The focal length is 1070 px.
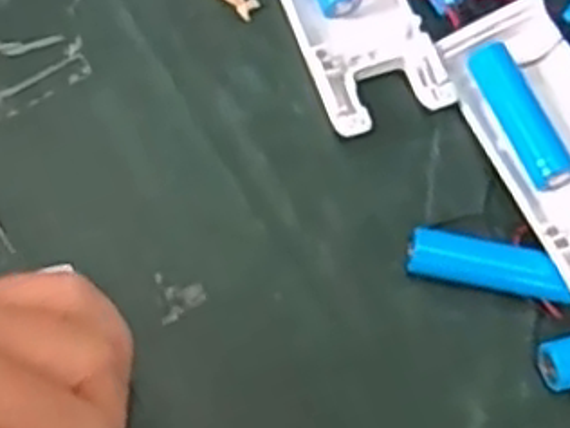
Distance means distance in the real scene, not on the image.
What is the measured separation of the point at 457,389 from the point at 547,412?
2.7cm

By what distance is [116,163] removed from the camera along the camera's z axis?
339mm

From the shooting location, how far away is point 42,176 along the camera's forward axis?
335 mm

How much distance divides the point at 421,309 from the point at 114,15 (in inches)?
5.55

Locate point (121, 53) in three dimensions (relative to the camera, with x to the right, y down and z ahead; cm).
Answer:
(-5.5, -5.4, 35.3)

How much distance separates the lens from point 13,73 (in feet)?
1.139

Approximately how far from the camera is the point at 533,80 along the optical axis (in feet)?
1.146

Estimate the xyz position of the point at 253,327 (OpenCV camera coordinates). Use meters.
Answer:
(-0.010, 0.034, 0.329)

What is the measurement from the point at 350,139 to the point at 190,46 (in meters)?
0.063

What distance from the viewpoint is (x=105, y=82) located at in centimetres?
34.9

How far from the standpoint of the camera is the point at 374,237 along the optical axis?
0.340 m

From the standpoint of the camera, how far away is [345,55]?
1.152ft

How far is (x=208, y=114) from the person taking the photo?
34.8cm

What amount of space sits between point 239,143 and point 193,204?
26 mm

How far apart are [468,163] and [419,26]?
4.9cm

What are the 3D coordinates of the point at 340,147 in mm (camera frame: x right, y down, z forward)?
(18, -22, 348)

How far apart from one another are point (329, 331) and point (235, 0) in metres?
0.116

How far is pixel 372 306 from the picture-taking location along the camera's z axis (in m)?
0.334
